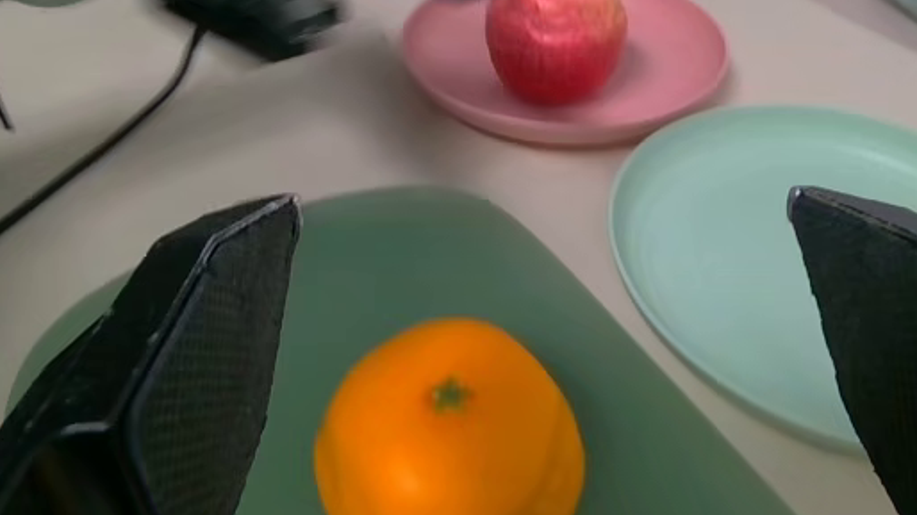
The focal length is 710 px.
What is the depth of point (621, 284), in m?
0.296
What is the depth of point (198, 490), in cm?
6.6
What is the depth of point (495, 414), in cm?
19.1
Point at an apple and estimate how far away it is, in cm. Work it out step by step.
Pixel: (557, 27)
Edges: (486, 32), (627, 32)
Size in pixels = 627 - 486 = 141 px
Real size ~ 7.8 cm
Distance from the camera = focal length * real size / size in pixels = 710 * 7.8 / 141 = 39.3 cm
